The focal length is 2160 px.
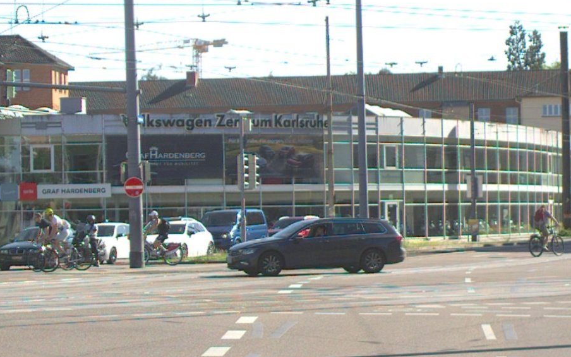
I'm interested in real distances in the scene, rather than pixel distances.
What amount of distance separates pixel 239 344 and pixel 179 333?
1.94 meters

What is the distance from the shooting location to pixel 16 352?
2530 cm

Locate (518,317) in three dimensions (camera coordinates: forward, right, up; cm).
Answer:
(3208, 345, -205)

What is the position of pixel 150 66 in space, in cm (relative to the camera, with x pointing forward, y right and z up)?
(6521, -406, 334)

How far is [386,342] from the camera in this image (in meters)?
27.1

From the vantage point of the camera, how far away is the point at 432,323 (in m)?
30.7

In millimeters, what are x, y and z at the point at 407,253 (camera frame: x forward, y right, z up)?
(56936, 3210, -1947)

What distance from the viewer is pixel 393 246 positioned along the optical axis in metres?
56.7

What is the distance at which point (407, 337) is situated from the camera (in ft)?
91.5

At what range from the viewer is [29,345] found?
86.7 ft

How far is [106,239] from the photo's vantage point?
63.6m

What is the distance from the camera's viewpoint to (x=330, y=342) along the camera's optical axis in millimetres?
27227

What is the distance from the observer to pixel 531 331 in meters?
29.1
